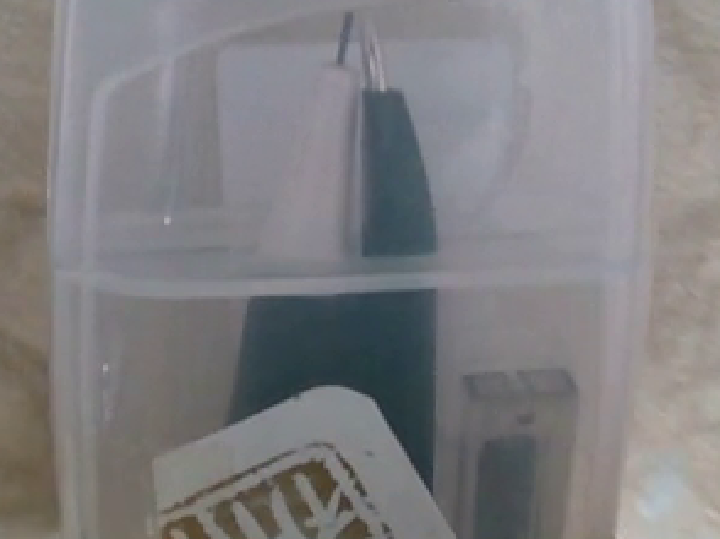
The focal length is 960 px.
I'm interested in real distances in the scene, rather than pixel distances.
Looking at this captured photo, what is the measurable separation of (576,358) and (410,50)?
0.101ft

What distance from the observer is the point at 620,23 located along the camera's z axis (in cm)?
8.9

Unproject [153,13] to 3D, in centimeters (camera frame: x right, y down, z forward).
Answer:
(-1.6, -2.0, 7.5)

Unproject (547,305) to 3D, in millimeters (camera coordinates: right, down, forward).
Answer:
(16, 3, 84)

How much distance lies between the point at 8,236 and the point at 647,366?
0.232ft

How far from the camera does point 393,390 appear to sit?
7.7cm

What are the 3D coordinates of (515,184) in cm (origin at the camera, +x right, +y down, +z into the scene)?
(1.3, -0.7, 8.2)

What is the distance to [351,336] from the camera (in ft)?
0.25

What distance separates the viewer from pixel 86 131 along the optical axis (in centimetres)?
7.6

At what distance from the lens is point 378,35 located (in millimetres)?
77

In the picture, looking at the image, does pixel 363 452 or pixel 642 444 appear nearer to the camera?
pixel 363 452

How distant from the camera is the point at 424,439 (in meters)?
0.08

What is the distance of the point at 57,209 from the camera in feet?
0.26

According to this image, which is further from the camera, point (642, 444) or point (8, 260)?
point (642, 444)

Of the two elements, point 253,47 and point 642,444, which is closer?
point 253,47

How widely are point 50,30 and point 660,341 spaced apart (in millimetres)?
73

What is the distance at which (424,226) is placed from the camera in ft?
0.26

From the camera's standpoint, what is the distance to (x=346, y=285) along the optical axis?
0.08 meters

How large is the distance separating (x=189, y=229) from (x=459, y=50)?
2.6cm

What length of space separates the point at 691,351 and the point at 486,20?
0.169ft

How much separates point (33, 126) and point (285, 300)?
0.099 ft
